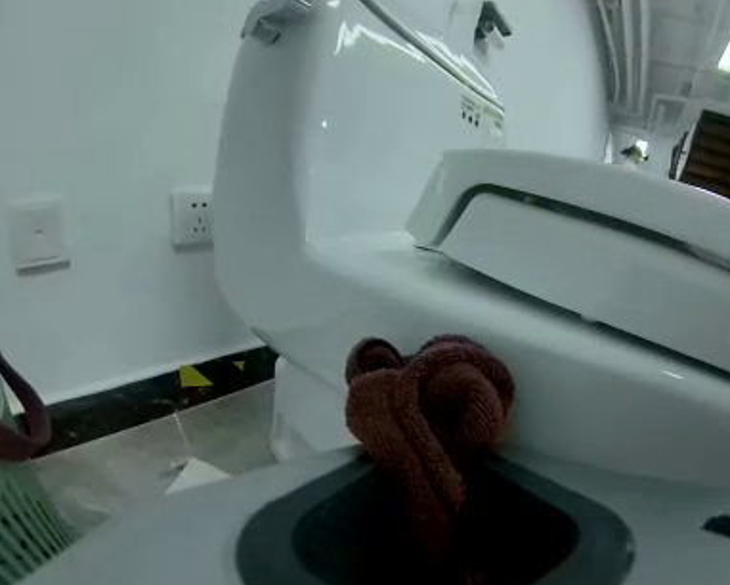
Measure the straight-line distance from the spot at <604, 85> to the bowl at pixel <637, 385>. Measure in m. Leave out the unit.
4.205
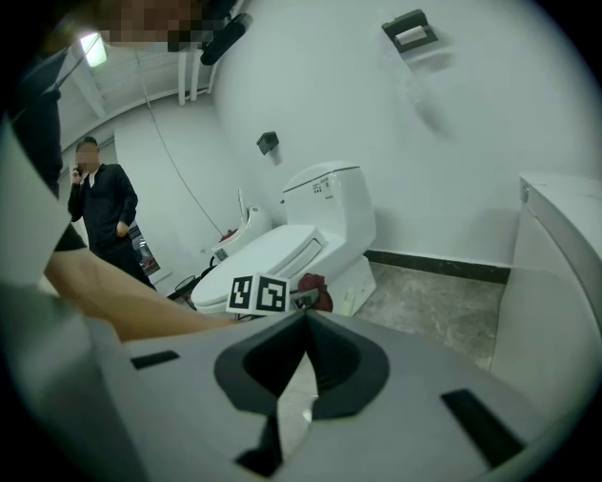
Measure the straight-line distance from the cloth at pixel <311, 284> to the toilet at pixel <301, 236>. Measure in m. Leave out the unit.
0.160
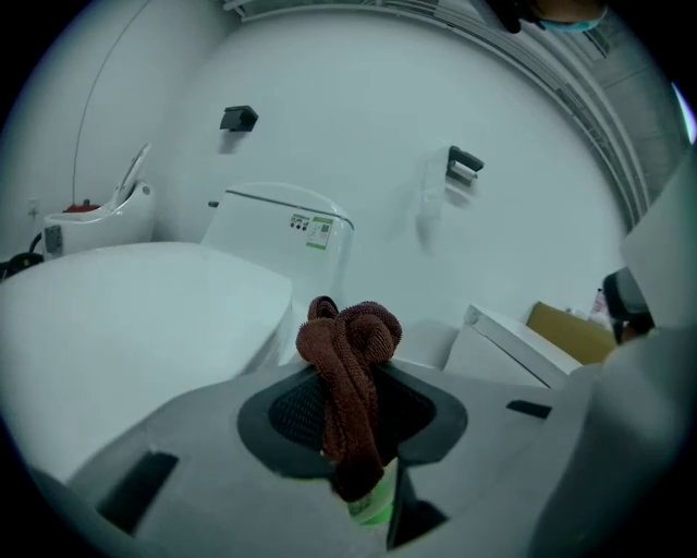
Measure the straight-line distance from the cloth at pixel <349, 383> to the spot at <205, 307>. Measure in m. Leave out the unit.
0.156
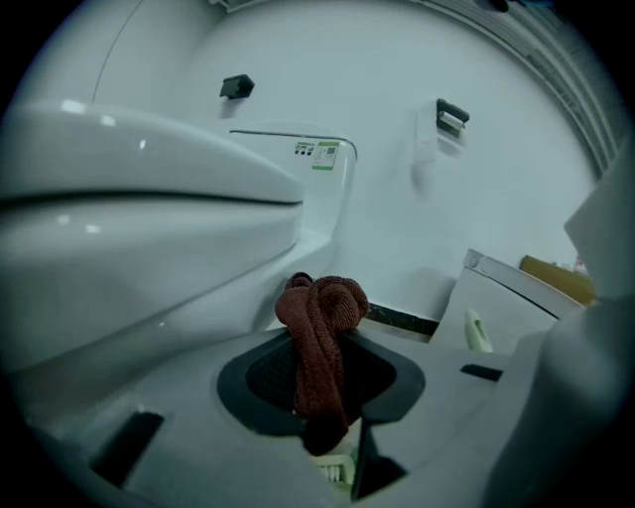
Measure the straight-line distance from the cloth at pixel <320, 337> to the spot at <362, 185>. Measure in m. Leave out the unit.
0.673
